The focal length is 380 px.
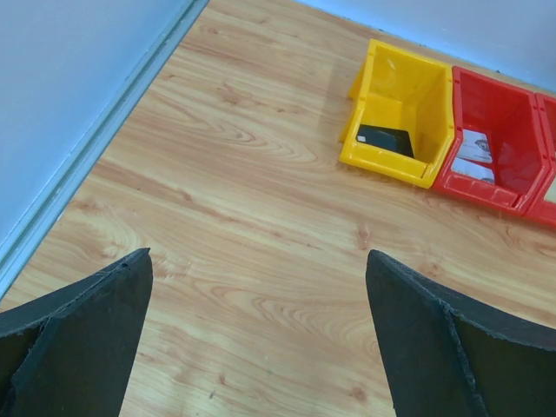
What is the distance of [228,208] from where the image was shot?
430 mm

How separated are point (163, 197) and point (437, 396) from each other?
374mm

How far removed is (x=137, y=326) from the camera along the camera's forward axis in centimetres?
12.7

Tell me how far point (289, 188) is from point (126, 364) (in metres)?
0.357

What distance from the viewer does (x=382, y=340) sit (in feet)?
0.425

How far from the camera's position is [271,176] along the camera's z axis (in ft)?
1.524

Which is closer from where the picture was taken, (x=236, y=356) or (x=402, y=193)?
(x=236, y=356)

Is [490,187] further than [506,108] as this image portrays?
No

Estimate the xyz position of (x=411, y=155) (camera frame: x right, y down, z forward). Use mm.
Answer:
(180, -72, 518)

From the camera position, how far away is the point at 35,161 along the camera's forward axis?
394 millimetres

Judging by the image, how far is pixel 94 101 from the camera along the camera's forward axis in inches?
18.27

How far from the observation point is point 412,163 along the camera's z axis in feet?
1.515

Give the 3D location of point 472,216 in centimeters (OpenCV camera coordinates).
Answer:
(25.2, 1.1, 49.8)

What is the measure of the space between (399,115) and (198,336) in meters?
0.418

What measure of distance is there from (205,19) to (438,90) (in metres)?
0.368

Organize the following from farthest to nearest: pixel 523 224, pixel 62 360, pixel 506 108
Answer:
pixel 506 108, pixel 523 224, pixel 62 360

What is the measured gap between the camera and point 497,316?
8.8 centimetres

